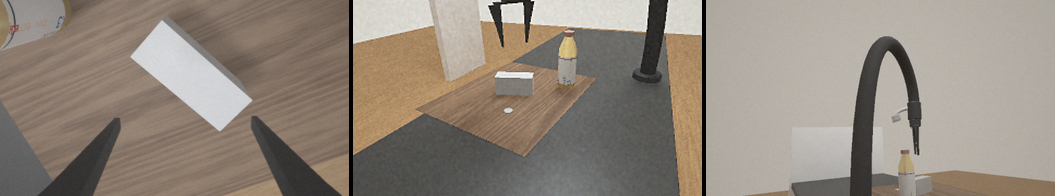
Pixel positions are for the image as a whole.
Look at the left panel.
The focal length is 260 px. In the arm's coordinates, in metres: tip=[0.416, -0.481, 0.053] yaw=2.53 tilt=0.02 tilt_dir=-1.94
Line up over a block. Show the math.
Block: at (191, 74)
Going straight down, the gripper lands at: (185, 75)
Error right in the picture: about 0.007 m
Error up in the picture: about 0.001 m
Picture right, in the arm's axes = (cos(yaw), sin(yaw)) = (cos(2.53), sin(2.53)) = (-0.819, 0.574)
Picture up, in the arm's axes = (-sin(yaw), cos(yaw)) = (-0.574, -0.819)
Move = error right * picture right + error up * picture up = 0.007 * (-0.819, 0.574) + 0.001 * (-0.574, -0.819) = (-0.006, 0.003) m
Target = tip + move = (0.416, -0.481) + (-0.006, 0.003) = (0.410, -0.478) m
Length of the move = sqrt((-0.006)^2 + 0.003^2) = 0.007 m
Already lined up (within 0.02 m)? 0.007 < 0.02, so yes
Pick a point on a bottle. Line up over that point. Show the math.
Bottle: at (18, 13)
Going straight down, the gripper lands at: (185, 75)
Error right in the picture: about -0.123 m
Error up in the picture: about 0.062 m
Picture right, in the arm's axes = (cos(yaw), sin(yaw)) = (cos(2.53), sin(2.53)) = (-0.819, 0.574)
Picture up, in the arm's axes = (-sin(yaw), cos(yaw)) = (-0.574, -0.819)
Move = error right * picture right + error up * picture up = -0.123 * (-0.819, 0.574) + 0.062 * (-0.574, -0.819) = (0.065, -0.121) m
Target = tip + move = (0.416, -0.481) + (0.065, -0.121) = (0.481, -0.602) m
Length of the move = sqrt(0.065^2 + (-0.121)^2) = 0.137 m
Already lined up (within 0.02 m)? 0.137 >= 0.02, so no
